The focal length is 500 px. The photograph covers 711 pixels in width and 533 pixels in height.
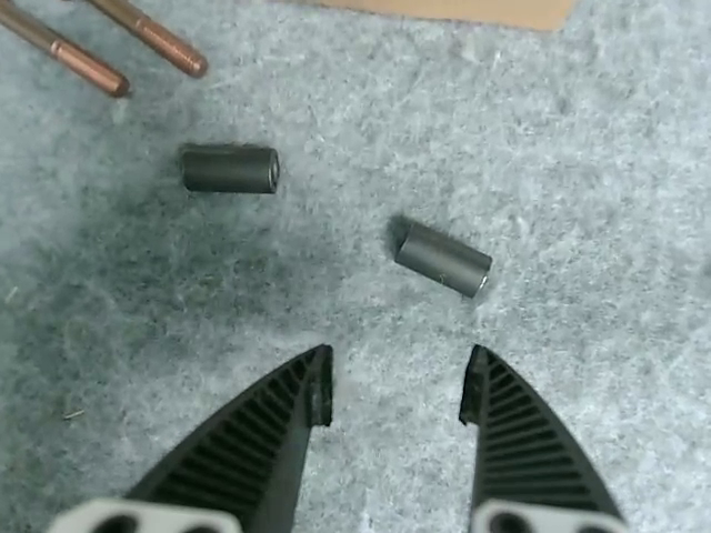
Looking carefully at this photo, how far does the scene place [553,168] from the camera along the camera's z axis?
0.688 ft

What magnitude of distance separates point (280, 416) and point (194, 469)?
22mm

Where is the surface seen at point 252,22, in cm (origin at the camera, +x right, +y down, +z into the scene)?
(-5.0, -10.5, 21.6)

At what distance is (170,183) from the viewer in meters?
0.20

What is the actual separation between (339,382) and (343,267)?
0.04 metres

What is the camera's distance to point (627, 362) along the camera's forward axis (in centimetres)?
19.5

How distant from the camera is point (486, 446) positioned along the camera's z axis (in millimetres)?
100

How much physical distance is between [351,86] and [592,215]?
114mm

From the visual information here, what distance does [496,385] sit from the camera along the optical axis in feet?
0.38

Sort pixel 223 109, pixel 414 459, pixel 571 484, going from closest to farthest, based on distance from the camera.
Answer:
pixel 571 484, pixel 414 459, pixel 223 109

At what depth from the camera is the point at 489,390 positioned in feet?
0.37

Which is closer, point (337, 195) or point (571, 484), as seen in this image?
point (571, 484)

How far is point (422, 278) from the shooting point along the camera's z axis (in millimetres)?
199

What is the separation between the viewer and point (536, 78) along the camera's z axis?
0.710ft

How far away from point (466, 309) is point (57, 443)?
0.524ft

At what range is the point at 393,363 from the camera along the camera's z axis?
0.630 ft

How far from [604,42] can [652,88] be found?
0.03 metres

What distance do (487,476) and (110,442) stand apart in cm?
15.0

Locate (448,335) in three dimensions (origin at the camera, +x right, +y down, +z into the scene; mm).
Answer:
(31, 27, 195)

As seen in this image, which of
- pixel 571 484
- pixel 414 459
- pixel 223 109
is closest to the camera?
pixel 571 484

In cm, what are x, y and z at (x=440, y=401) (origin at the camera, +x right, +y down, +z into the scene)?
(2.7, 5.1, 19.0)
